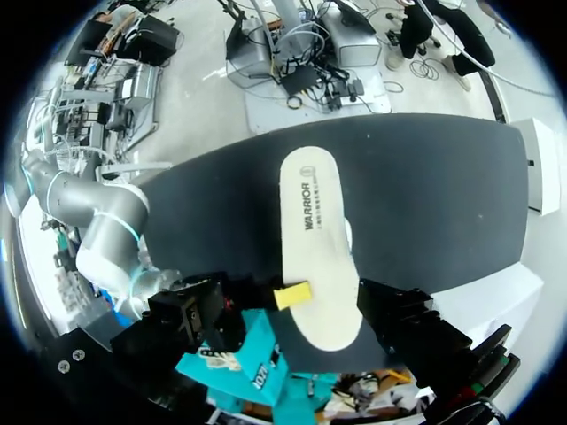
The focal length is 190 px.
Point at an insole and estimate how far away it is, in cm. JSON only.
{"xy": [319, 229], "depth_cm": 19.2}
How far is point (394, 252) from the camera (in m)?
0.31
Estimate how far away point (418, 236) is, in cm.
29.0
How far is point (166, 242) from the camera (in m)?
0.46
